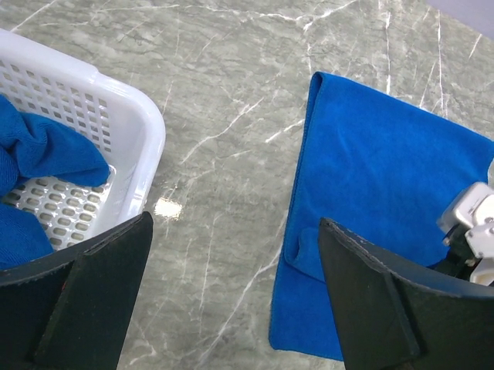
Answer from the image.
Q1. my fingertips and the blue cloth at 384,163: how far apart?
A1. Right now, the blue cloth at 384,163 is 31.5 cm from the gripper tips.

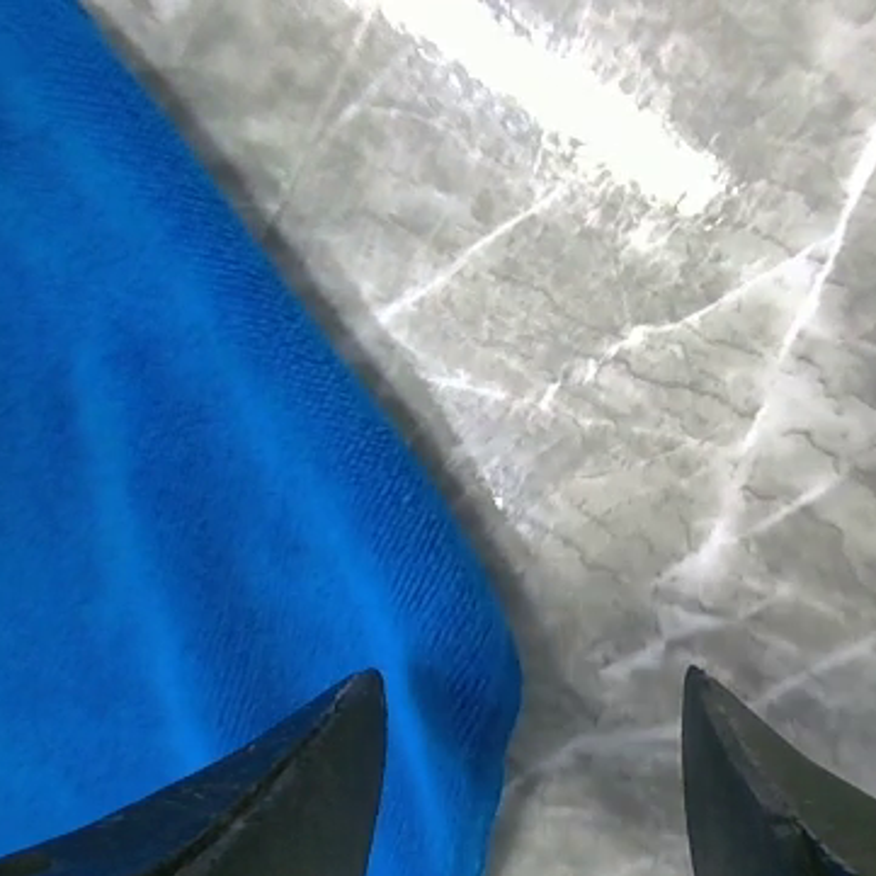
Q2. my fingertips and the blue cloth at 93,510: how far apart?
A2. Right now, the blue cloth at 93,510 is 9.4 cm from the gripper tips.

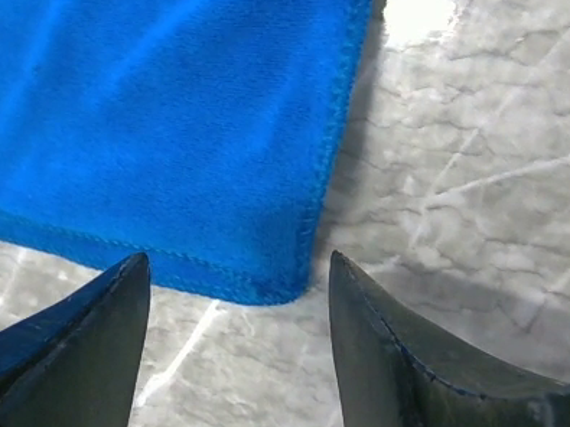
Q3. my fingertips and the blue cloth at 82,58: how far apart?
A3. Right now, the blue cloth at 82,58 is 10.1 cm from the gripper tips.

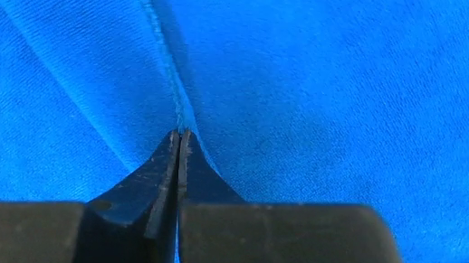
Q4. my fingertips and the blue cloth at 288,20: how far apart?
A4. Right now, the blue cloth at 288,20 is 6.5 cm from the gripper tips.

